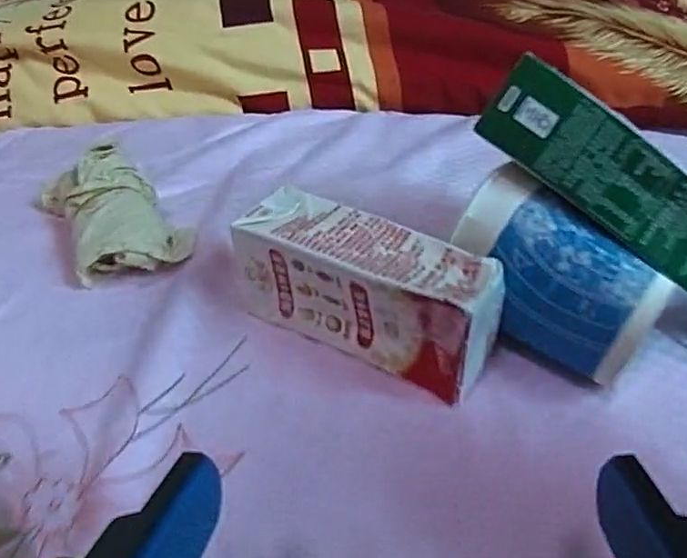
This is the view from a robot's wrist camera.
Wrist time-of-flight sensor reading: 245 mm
Question: Tell me the distance from the camera to the crumpled paper located at (114, 214).
Answer: 27.2 centimetres

Question: Which sits further from the lens, the pink carton located at (369, 296) or the surface at (396, 63)?
Answer: the surface at (396, 63)

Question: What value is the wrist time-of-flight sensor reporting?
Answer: The wrist time-of-flight sensor is reporting 245 mm.

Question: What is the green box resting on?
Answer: The green box is resting on top of the blue and white cup, which is lying on its side.

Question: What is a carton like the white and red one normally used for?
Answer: A carton like that is normally used to hold a drink.

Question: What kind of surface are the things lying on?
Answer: They are lying on a pale pink-lilac sheet with a floral design, which looks like it covers a bed.

